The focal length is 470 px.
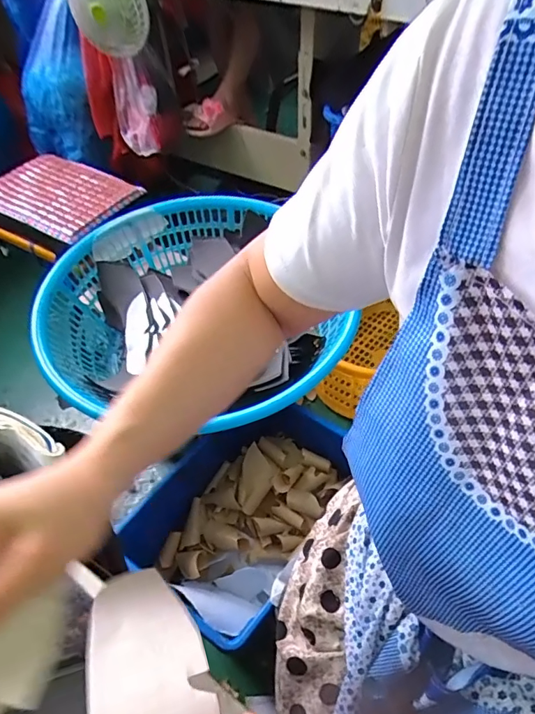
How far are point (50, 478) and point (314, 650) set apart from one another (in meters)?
0.312

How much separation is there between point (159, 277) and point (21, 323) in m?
0.766

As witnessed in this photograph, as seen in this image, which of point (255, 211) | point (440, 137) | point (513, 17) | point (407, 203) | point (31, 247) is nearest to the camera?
point (513, 17)

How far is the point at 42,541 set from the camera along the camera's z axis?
0.780 ft

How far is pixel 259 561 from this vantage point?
0.765 meters

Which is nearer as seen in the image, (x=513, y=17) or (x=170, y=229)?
(x=513, y=17)

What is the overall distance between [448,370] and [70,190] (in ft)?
3.548

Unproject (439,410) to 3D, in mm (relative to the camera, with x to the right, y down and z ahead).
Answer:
(91, 31, 240)

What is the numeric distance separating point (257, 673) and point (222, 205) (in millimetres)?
979

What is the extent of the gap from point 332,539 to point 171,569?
43.6 centimetres

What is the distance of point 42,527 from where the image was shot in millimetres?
242

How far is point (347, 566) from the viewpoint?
0.429 metres

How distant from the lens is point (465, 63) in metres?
0.214

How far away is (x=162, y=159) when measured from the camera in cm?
169.9

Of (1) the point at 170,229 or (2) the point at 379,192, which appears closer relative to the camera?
(2) the point at 379,192

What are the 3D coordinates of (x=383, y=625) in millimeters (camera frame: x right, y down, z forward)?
(101, 234, 360)

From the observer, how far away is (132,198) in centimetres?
110.8

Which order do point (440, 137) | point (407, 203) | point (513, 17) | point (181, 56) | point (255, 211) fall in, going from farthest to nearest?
point (181, 56) > point (255, 211) > point (407, 203) > point (440, 137) > point (513, 17)

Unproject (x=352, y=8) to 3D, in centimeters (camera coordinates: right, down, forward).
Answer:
(19.5, -74.6, 120.3)

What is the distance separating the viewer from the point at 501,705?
0.958 ft

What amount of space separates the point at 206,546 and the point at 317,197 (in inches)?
26.19

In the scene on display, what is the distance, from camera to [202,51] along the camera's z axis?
2.256 m
